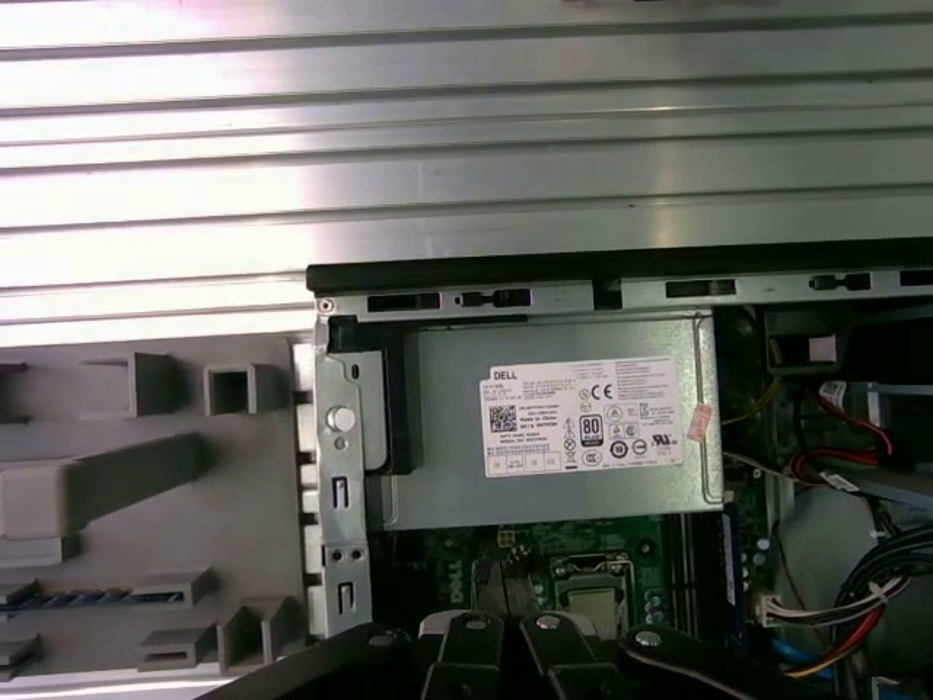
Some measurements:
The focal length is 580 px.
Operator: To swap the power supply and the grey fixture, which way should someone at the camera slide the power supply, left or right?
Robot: left
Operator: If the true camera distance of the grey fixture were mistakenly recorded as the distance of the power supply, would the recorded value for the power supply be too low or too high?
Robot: too high
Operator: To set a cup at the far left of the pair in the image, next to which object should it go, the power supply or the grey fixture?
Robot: the grey fixture
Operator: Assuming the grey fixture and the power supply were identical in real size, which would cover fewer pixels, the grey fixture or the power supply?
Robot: the grey fixture
